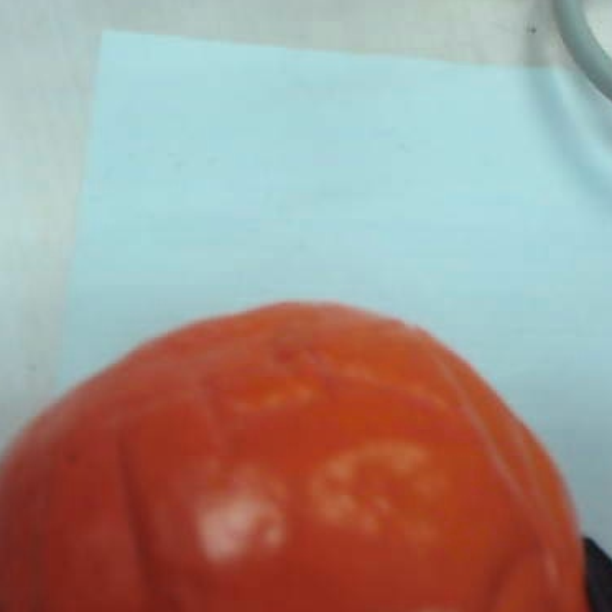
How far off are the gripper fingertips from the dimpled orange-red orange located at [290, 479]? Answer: 34mm
